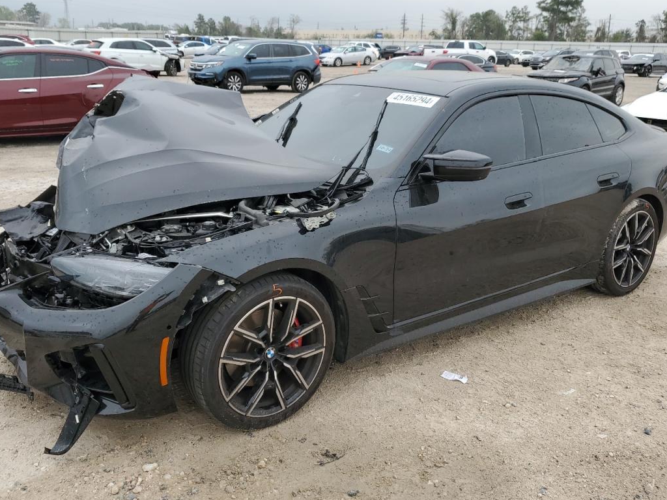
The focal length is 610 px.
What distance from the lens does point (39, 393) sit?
9.50ft

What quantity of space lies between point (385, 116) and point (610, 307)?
2361mm

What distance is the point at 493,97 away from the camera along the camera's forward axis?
373 cm

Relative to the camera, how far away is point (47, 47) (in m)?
10.3

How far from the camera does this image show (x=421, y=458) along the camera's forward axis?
9.34ft

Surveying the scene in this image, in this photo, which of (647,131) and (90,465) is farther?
(647,131)

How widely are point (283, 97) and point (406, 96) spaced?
577 inches

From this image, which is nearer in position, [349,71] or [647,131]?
[647,131]

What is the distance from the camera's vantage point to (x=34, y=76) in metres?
9.53

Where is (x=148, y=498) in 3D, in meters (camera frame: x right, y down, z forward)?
(-0.78, 1.04, 2.53)

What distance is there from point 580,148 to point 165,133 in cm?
274

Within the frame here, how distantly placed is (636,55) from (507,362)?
41.3m

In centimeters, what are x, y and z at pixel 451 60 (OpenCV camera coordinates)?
(305, -488, 1567)

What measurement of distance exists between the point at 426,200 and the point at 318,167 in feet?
2.02

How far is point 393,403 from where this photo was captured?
129 inches

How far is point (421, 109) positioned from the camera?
3542mm

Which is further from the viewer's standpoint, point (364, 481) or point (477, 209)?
point (477, 209)

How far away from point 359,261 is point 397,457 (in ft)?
3.17

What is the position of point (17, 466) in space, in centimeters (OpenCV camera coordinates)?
(-141, 96, 268)

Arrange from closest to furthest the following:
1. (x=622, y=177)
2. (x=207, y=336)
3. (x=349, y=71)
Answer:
1. (x=207, y=336)
2. (x=622, y=177)
3. (x=349, y=71)

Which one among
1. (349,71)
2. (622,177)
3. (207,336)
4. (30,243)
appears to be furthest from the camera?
(349,71)

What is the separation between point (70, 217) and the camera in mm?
2986

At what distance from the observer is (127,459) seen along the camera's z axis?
2765 mm
